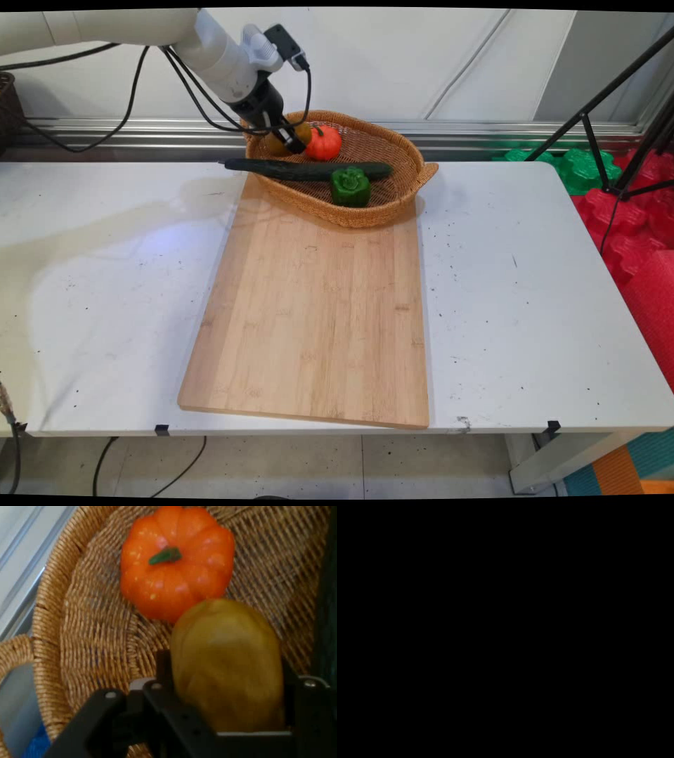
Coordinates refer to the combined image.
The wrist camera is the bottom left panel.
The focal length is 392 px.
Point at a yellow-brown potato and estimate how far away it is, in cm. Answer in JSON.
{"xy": [224, 664], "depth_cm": 13.4}
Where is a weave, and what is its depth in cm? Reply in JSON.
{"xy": [86, 635], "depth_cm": 28.6}
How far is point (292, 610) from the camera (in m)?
0.283
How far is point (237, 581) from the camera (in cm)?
29.7
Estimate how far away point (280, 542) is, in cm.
29.6
